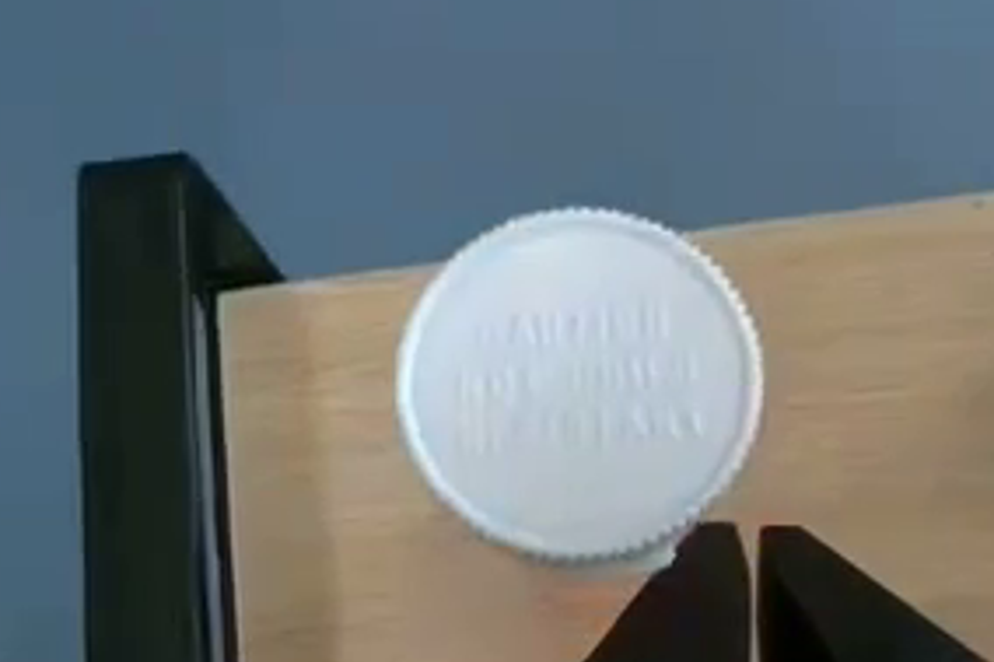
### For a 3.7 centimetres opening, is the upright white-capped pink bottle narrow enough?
Yes

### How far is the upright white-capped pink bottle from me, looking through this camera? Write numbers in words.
Nine centimetres

